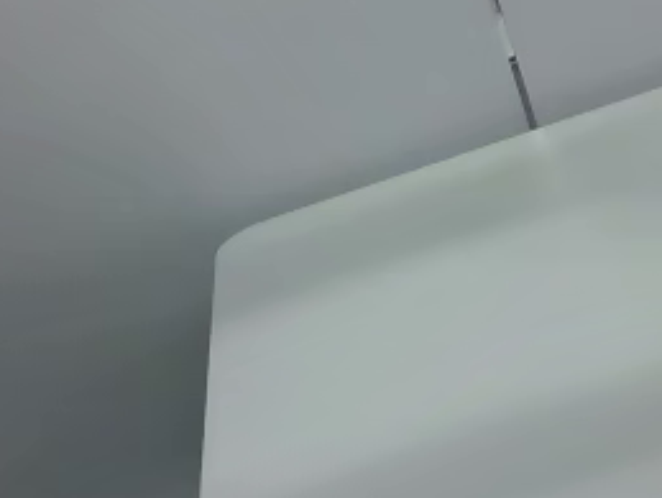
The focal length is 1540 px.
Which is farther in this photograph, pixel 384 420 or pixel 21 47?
pixel 21 47

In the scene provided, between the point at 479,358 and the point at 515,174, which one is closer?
the point at 479,358

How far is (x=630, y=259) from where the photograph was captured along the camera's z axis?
0.70 meters

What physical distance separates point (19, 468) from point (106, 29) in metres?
0.28

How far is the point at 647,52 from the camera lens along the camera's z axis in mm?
887

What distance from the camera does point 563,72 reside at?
89.2 cm

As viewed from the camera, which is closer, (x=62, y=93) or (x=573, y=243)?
(x=573, y=243)

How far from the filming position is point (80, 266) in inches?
35.74

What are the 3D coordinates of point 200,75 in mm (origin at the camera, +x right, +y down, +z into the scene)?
(-73, -97, 869)

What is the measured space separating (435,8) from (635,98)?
0.12 m

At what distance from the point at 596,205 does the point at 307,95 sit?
0.652ft

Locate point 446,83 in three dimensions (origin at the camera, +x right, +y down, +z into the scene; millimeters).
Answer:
(66, -96, 888)

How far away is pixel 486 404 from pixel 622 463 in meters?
0.08

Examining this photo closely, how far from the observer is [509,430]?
1.973ft

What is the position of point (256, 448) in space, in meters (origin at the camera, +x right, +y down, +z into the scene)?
(-0.031, 0.084, 0.657)

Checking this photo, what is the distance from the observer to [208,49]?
0.86 meters

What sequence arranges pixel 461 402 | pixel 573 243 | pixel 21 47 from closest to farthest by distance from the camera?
pixel 461 402 → pixel 573 243 → pixel 21 47

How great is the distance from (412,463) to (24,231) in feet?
1.21

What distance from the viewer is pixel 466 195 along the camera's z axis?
0.83 metres

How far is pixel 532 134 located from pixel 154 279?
0.24 meters

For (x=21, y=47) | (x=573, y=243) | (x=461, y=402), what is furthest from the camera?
(x=21, y=47)

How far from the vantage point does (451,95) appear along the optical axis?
89.2cm

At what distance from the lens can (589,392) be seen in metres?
0.61
